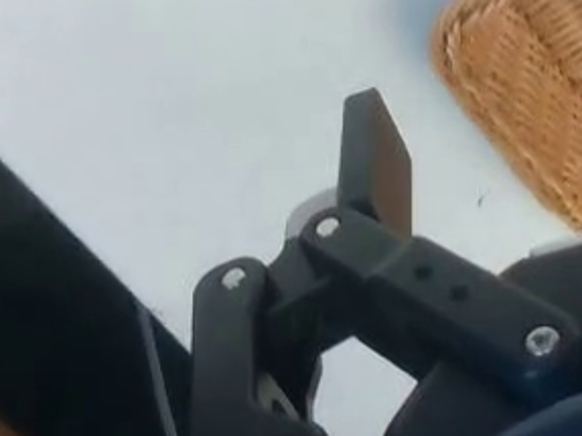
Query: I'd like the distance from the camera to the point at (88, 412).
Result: Looks like 1940 mm.
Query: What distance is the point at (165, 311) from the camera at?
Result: The depth is 775 mm.
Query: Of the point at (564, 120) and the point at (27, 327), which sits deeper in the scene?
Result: Probably the point at (27, 327).
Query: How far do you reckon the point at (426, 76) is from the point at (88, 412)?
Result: About 1427 mm, straight-line.
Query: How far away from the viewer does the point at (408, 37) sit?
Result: 600 mm.
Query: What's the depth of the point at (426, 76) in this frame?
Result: I'd say 616 mm.
